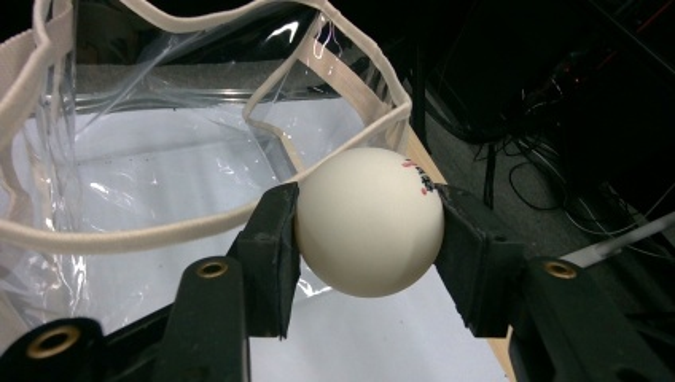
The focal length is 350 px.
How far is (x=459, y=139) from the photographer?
1591 millimetres

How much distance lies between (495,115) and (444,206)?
5.131ft

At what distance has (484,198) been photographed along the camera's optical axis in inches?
55.51

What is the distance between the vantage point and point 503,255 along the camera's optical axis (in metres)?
0.07

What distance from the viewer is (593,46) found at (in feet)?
4.70

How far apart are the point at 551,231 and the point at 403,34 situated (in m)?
1.01

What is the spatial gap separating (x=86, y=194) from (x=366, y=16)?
1.23m

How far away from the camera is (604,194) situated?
1596 millimetres

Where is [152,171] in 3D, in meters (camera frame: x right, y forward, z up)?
(-0.195, 0.363, 0.020)

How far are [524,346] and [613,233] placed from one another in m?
1.75

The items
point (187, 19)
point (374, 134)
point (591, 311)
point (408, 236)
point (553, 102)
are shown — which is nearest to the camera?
point (591, 311)

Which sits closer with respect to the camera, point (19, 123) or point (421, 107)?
point (19, 123)

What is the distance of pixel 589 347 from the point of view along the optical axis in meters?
0.05

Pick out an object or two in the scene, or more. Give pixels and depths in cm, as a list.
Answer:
- white ball (368, 220): 8.0 cm

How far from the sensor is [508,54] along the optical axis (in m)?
1.33

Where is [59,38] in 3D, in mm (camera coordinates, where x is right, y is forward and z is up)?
(-180, 224, 99)

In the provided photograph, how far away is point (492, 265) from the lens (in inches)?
2.79

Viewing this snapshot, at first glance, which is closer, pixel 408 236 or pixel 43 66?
pixel 408 236
